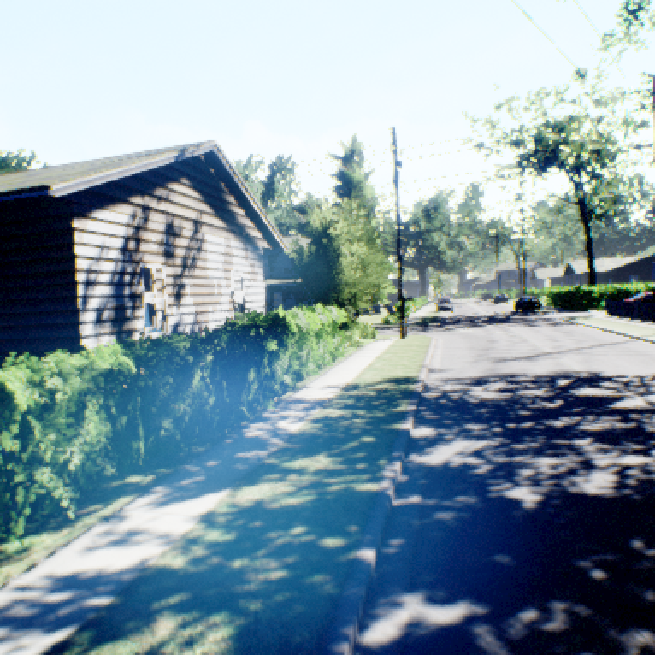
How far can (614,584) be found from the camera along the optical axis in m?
5.26

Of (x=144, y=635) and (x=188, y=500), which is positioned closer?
(x=144, y=635)

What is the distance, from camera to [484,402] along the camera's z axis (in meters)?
13.5

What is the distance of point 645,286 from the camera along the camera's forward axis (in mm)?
55433

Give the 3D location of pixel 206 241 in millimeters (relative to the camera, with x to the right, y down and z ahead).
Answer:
(-3286, -2283, 14197)

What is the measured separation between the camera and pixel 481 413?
1239 cm

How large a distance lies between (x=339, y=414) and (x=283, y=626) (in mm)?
7765

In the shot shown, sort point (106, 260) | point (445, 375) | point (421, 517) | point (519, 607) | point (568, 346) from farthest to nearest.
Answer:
1. point (568, 346)
2. point (445, 375)
3. point (106, 260)
4. point (421, 517)
5. point (519, 607)

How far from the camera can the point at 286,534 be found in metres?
5.98

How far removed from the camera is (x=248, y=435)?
1041cm

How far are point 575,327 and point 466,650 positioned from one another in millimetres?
34959

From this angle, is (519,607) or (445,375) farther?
(445,375)

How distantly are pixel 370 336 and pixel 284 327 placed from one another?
15.0 m

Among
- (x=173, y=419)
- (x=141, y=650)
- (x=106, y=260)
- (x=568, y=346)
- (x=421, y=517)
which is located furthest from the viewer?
(x=568, y=346)

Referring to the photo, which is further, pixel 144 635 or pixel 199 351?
pixel 199 351

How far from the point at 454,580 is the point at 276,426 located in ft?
20.3

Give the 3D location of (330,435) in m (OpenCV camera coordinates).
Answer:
(0.00, 1.98, 10.26)

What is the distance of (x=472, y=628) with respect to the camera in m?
4.55

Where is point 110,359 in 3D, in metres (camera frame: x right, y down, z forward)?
(-3.15, 0.47, 7.52)

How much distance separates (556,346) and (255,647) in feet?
78.0

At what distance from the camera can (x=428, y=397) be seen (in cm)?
1439

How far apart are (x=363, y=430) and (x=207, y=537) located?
5.13m

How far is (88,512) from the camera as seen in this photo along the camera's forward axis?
6.86m
